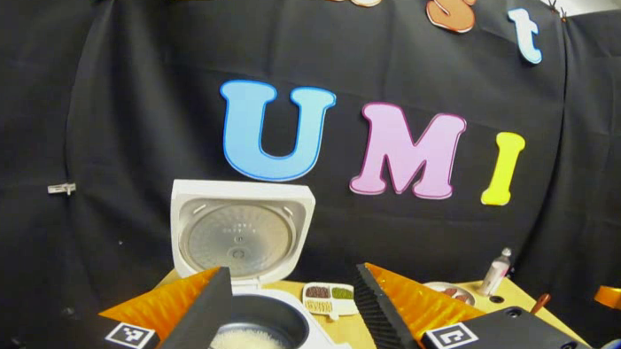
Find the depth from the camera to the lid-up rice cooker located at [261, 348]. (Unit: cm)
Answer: Somewhere near 46.5cm.
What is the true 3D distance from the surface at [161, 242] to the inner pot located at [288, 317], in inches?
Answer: Close to 23.0in.
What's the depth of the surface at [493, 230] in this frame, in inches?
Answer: Around 35.7in.
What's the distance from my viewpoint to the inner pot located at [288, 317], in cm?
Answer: Roughly 49.4cm from the viewpoint.
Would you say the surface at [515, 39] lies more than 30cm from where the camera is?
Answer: Yes
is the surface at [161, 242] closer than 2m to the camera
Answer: Yes
